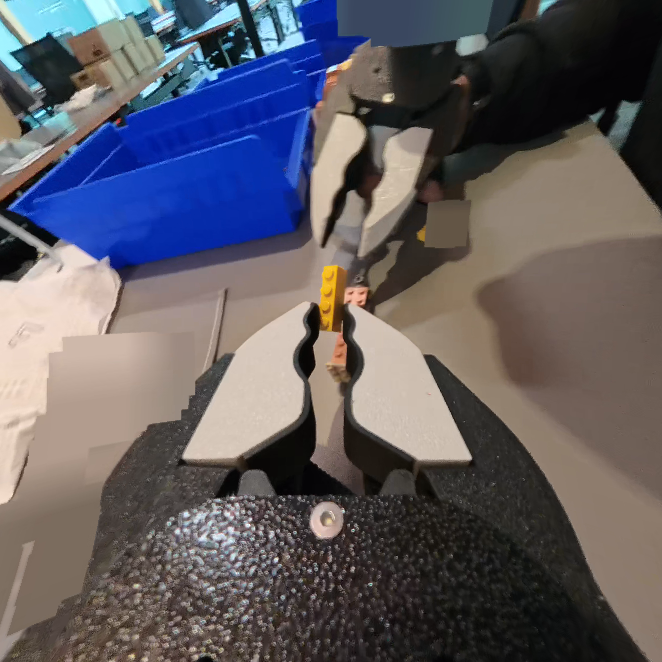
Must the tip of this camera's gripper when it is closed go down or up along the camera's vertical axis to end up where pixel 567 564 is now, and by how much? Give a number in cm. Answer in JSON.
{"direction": "down", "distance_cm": 5.1}

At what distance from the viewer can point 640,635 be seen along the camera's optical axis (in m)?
0.107

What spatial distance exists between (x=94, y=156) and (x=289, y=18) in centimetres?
581.3

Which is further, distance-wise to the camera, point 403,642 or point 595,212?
point 595,212

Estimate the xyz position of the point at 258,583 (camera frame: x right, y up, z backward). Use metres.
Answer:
(-0.011, -0.038, -0.042)

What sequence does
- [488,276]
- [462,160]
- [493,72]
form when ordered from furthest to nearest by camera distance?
[462,160], [493,72], [488,276]

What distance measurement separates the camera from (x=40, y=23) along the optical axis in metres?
4.171

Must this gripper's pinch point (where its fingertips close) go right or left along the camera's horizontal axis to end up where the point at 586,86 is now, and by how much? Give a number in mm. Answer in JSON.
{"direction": "right", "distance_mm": 238}

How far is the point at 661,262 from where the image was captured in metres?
0.187

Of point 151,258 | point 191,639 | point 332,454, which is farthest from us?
point 151,258

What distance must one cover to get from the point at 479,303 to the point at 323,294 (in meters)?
0.132

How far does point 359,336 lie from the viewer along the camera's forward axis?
102mm

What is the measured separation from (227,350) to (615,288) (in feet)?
0.946

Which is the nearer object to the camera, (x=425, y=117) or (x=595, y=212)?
(x=425, y=117)

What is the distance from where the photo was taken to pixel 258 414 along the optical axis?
72mm

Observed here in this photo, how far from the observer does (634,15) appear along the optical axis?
22.9 cm

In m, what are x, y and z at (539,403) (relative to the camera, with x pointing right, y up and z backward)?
(0.119, -0.041, -0.159)

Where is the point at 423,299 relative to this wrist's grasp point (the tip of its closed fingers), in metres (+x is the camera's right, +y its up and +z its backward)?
(0.074, 0.013, -0.077)

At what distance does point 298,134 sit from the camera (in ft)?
1.101

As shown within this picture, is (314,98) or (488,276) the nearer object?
(488,276)

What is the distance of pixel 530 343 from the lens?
7.06 inches

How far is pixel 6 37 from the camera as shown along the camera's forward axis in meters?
4.000

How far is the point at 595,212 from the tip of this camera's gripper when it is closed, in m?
0.243

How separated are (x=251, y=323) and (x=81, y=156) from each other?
0.348 m

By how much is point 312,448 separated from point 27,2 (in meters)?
7.653

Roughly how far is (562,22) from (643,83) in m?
0.103

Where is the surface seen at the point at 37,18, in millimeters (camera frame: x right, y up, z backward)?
(-4363, 4646, -4133)
